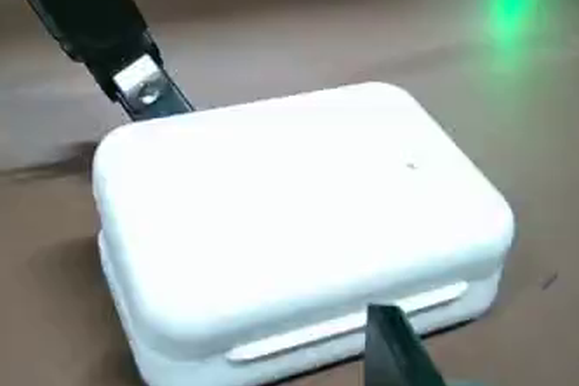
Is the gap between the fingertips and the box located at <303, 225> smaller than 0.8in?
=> No
